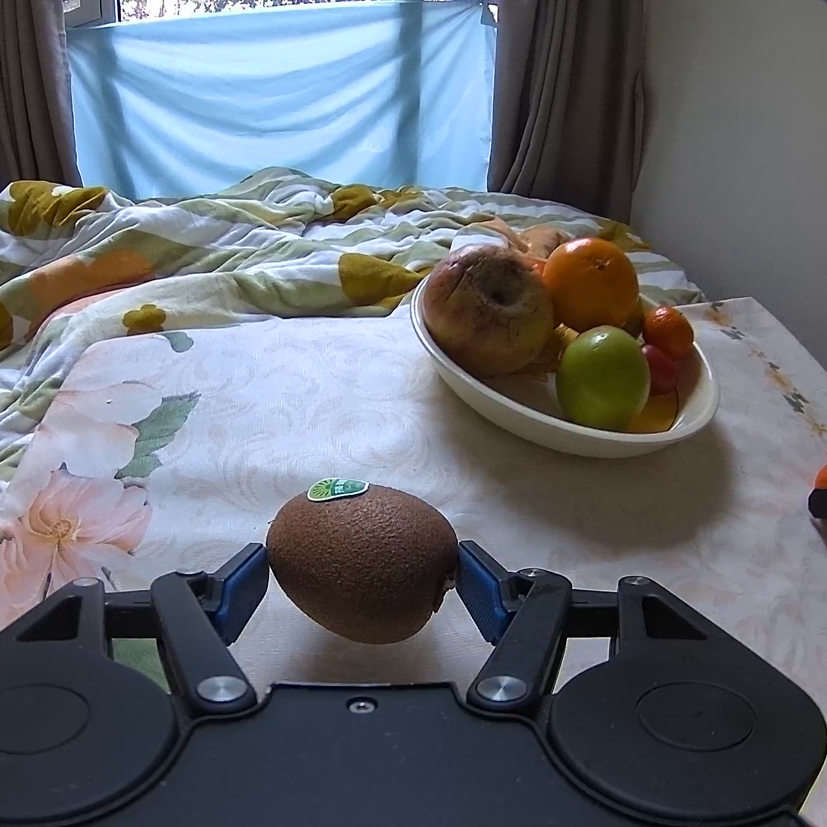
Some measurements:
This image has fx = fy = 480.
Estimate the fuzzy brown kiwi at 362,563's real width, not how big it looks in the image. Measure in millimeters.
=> Just about 56 mm.
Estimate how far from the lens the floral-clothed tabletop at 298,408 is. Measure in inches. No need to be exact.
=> That's 10 in.
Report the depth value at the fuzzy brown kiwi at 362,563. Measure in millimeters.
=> That's 122 mm.
